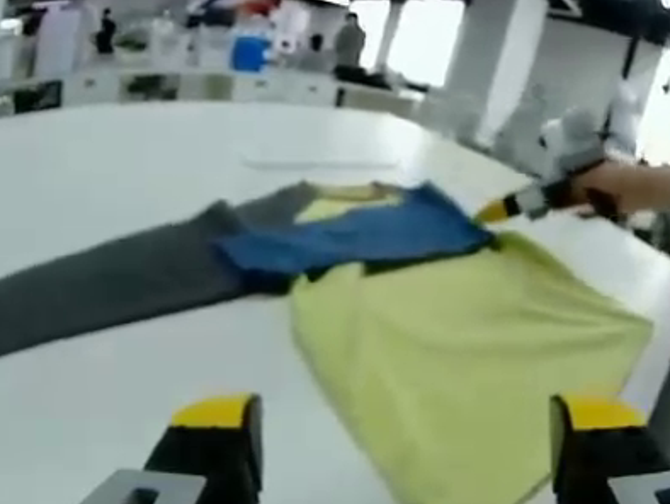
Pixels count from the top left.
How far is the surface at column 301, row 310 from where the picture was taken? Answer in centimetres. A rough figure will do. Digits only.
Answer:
28
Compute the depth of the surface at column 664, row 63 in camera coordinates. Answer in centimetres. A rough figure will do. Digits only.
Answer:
259
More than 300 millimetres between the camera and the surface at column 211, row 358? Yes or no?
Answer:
no
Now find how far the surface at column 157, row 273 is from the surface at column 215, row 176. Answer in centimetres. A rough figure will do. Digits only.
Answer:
24
